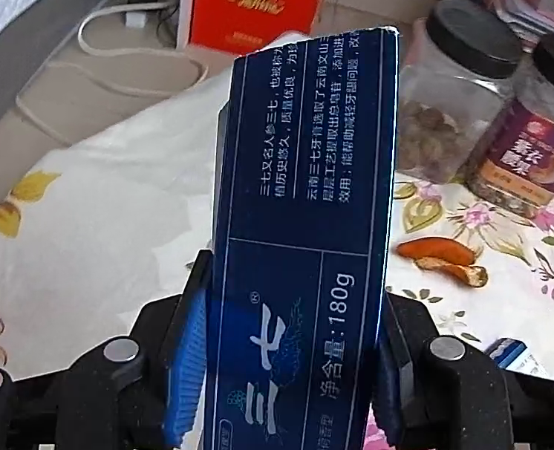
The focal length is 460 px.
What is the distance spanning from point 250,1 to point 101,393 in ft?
2.995

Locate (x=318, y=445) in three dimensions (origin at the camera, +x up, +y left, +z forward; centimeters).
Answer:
(-4.7, -0.8, 8.8)

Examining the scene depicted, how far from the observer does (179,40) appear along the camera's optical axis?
91.2 centimetres

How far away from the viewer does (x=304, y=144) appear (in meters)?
0.092

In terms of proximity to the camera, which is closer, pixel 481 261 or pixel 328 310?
pixel 328 310

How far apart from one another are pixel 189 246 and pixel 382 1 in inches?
43.47

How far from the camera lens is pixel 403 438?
68mm

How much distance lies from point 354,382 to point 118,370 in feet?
0.146

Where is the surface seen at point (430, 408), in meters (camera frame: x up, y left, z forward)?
(-0.032, -0.025, 0.070)

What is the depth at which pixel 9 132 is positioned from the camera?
2.281 feet

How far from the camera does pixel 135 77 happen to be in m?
0.844

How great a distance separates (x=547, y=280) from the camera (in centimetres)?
38.9

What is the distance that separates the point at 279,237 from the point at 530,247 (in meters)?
0.405

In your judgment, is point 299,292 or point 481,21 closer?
point 299,292

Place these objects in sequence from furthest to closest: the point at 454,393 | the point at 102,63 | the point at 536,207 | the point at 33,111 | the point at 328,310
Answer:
the point at 102,63, the point at 33,111, the point at 536,207, the point at 328,310, the point at 454,393

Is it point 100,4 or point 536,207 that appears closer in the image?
point 536,207

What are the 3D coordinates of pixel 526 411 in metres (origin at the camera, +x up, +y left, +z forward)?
(-0.034, -0.043, 0.067)

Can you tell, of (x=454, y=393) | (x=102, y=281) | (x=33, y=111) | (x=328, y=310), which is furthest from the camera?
(x=33, y=111)

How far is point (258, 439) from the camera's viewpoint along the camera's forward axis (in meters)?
0.094

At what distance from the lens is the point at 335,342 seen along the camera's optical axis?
0.289 feet

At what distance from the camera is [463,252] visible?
381 mm

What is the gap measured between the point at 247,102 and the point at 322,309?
0.047m

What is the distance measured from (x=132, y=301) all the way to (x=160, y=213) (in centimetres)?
8.4
